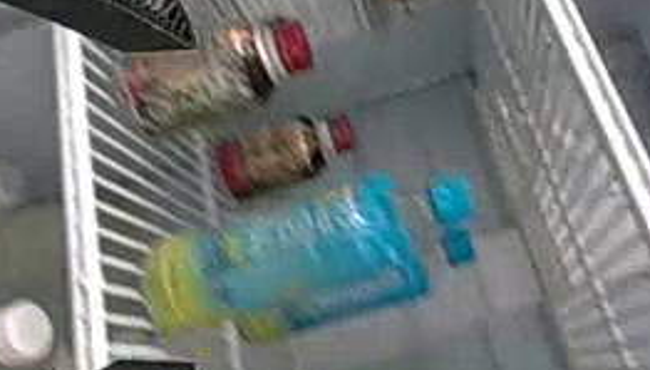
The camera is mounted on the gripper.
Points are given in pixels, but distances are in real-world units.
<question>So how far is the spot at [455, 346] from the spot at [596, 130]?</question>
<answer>about 360 millimeters</answer>
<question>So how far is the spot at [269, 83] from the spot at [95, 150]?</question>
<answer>about 118 millimeters</answer>
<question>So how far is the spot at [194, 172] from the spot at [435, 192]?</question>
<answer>about 237 millimeters</answer>
